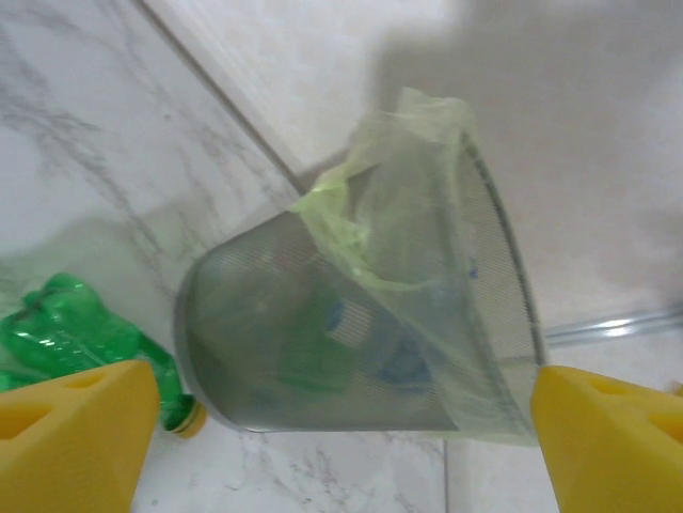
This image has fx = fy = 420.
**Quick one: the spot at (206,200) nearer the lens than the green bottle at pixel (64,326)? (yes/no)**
no

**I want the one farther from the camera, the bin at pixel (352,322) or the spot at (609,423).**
bin at pixel (352,322)

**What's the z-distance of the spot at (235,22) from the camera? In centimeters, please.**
50

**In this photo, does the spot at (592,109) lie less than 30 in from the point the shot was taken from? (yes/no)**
yes

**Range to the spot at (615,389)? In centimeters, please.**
8

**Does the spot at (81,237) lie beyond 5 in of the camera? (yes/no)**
yes

